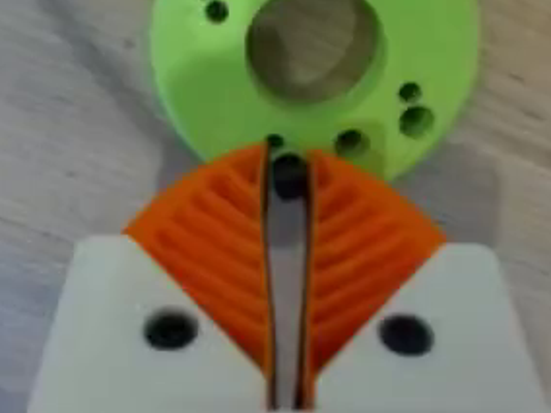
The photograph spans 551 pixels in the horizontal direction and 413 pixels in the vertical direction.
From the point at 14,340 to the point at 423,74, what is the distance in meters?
0.162

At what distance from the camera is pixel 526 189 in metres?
0.229

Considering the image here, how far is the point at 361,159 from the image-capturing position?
20.4 cm

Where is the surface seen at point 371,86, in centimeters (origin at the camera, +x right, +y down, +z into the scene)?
(2.7, -3.4, 20.0)

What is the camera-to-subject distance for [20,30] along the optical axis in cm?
20.5

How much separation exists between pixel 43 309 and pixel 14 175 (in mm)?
48

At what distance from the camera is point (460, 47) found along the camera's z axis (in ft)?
0.648

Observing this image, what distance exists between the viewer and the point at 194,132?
0.200 meters

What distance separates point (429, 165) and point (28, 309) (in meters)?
0.141

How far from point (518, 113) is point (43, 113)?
0.146 metres

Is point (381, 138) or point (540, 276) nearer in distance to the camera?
point (381, 138)

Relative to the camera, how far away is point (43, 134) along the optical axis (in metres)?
0.218

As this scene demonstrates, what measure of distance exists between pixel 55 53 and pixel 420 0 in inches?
4.23

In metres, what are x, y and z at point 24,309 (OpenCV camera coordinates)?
(-0.084, 0.034, 0.241)

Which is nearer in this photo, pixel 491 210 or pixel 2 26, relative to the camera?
pixel 2 26

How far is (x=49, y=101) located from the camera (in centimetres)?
21.4

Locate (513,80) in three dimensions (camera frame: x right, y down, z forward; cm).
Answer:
(7.2, -3.9, 21.5)

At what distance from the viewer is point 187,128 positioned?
0.656ft

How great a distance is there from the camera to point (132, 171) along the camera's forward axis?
223 millimetres

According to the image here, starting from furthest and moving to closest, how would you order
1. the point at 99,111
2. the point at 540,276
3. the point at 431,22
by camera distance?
the point at 540,276, the point at 99,111, the point at 431,22

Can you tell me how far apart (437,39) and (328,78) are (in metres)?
0.034

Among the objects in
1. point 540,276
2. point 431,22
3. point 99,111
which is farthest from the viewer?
point 540,276
